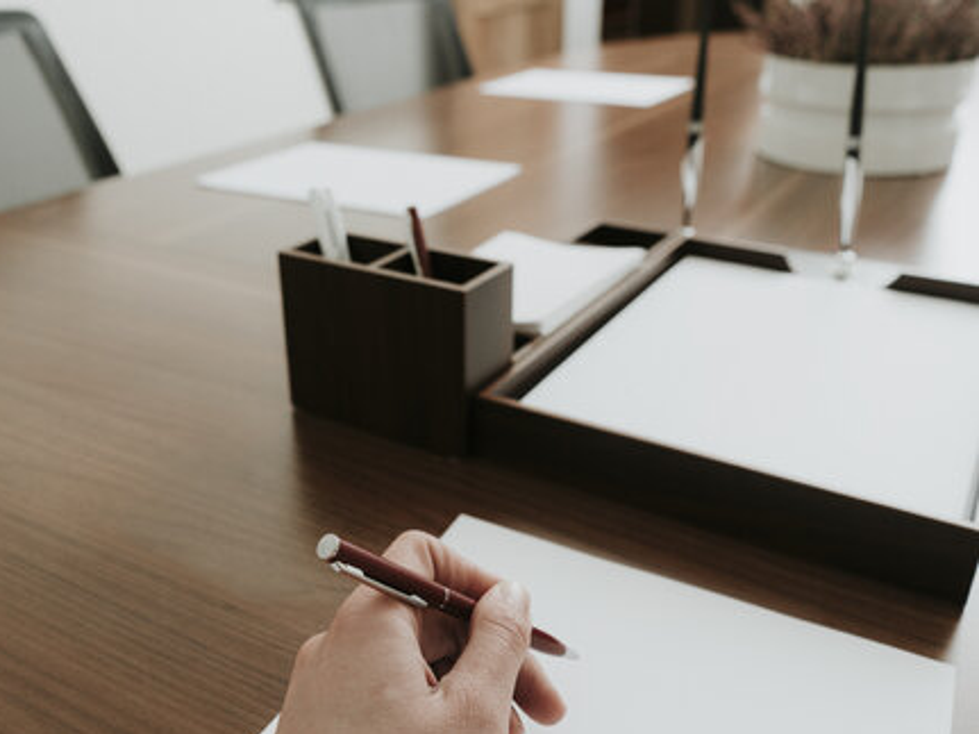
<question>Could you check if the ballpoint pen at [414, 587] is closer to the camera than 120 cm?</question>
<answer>Yes</answer>
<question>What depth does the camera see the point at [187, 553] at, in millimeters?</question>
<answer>827</answer>
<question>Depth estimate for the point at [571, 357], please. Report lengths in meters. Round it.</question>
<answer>0.97</answer>
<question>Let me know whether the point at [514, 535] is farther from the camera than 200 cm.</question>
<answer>No</answer>
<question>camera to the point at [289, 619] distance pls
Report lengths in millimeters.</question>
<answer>781</answer>
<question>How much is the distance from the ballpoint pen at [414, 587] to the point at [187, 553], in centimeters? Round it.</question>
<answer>19</answer>
